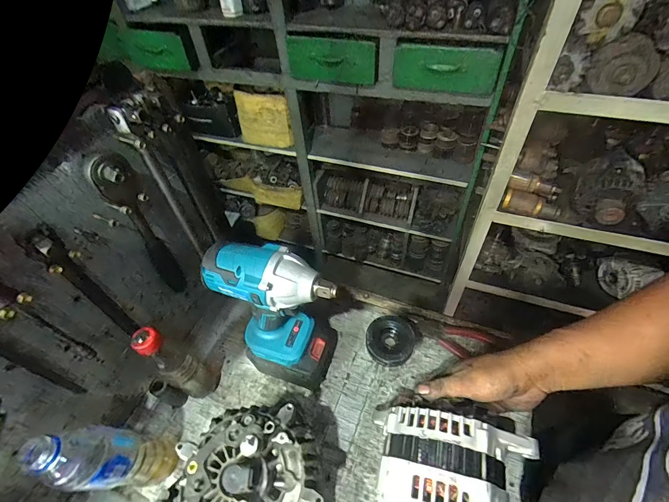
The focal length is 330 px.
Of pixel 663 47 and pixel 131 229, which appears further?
pixel 663 47

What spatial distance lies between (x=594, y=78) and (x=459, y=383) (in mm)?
631

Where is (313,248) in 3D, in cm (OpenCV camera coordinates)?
(-11.6, -1.0, 180.4)

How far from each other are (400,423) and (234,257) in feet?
0.89

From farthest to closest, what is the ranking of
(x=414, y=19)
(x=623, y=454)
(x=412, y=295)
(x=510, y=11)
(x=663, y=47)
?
(x=412, y=295) > (x=414, y=19) > (x=510, y=11) > (x=663, y=47) > (x=623, y=454)

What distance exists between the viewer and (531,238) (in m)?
1.15

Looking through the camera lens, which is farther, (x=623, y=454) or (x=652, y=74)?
(x=652, y=74)

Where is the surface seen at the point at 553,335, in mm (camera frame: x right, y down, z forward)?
(250, 97, 377)

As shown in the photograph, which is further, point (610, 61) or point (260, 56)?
point (260, 56)

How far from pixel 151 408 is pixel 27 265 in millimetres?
321

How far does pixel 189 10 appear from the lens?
1094mm

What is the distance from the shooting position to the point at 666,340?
12.96 inches

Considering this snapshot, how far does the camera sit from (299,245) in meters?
1.81

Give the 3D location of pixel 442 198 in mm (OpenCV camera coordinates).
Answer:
(403, -196, 1232)

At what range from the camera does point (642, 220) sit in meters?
0.79

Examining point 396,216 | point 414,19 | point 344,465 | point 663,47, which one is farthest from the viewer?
point 396,216

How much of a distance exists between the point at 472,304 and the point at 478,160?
22.42 inches

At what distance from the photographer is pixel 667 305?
0.34 m

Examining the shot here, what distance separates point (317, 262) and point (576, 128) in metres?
1.28

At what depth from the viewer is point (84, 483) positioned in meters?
0.35

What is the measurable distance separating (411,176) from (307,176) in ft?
1.45

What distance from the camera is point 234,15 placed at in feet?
3.31

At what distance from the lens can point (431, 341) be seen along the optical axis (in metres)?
0.57
